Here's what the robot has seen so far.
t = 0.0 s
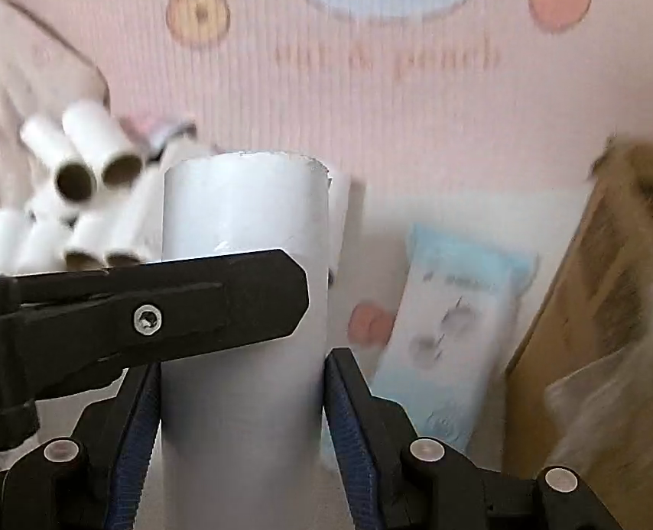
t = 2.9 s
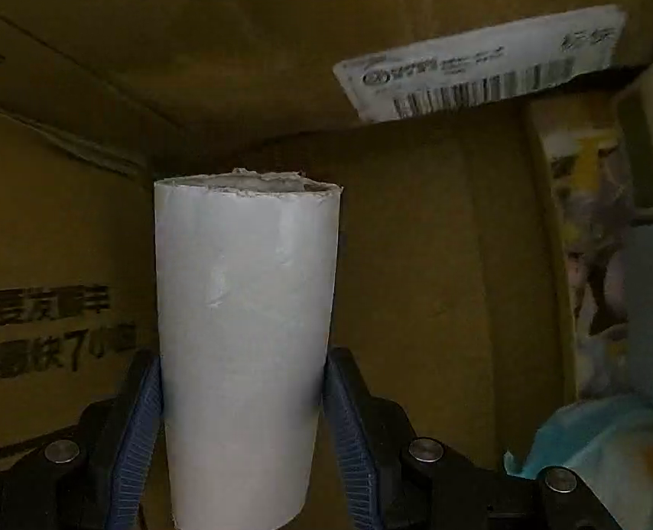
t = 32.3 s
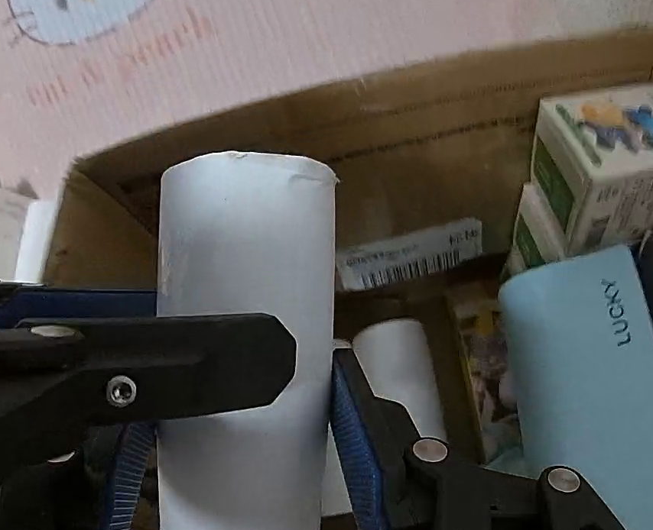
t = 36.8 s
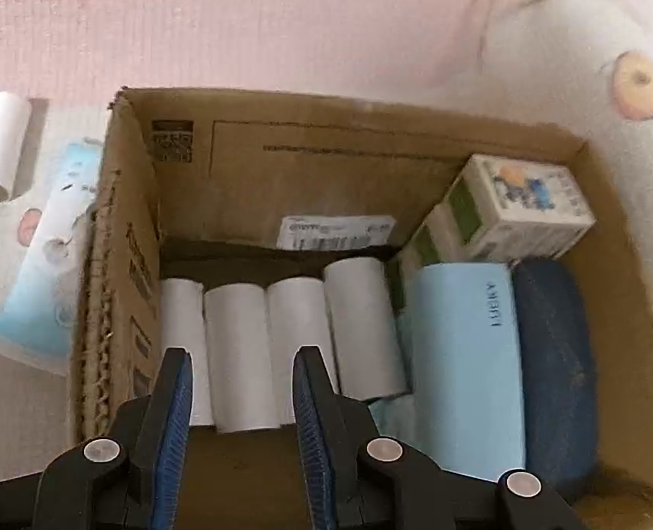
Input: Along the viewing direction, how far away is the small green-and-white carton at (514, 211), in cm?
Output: about 24.2 cm
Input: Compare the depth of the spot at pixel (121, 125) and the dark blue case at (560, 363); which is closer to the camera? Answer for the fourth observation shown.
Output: the spot at pixel (121, 125)
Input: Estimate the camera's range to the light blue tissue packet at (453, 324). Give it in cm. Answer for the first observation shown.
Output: about 27.0 cm
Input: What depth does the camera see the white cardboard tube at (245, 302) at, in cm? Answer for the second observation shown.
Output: about 9.5 cm
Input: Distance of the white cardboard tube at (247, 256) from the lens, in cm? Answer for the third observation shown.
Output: about 9.3 cm
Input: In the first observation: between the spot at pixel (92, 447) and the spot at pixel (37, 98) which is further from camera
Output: the spot at pixel (37, 98)
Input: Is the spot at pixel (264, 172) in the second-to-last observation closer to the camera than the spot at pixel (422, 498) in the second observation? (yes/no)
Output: no
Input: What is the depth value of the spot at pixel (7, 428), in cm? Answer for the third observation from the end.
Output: about 10.0 cm
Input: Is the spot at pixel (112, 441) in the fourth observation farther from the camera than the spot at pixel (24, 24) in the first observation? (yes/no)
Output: no
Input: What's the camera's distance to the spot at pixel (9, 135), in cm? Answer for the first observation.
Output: about 36.7 cm
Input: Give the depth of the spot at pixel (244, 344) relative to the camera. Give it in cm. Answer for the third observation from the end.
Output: about 9.8 cm
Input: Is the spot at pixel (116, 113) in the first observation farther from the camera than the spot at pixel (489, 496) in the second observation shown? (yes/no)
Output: yes
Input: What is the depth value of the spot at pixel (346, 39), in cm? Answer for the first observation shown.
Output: about 38.1 cm
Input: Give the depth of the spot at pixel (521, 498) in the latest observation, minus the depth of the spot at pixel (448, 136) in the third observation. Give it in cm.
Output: -10.3 cm
